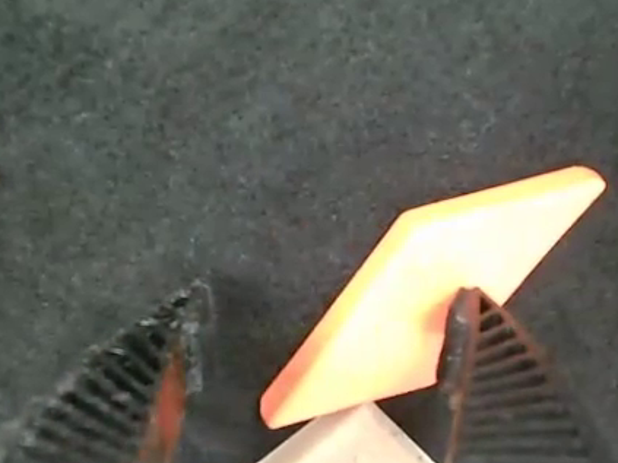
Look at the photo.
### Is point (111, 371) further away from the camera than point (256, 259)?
Nope

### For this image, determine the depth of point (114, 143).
Depth: 116 mm.

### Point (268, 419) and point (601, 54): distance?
The distance is about 92 mm.

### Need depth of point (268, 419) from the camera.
134 mm from the camera.

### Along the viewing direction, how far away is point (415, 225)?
It's 121 mm away.

